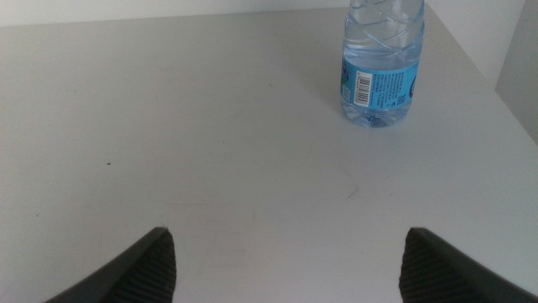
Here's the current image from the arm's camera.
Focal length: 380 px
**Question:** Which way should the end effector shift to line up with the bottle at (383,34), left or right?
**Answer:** The bottle at (383,34)? right.

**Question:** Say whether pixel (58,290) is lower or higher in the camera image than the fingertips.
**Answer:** In the camera image, pixel (58,290) appears lower than the fingertips.

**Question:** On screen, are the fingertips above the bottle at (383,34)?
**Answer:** No.

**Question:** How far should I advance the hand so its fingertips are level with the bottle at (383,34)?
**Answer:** Around 21 cm to go.

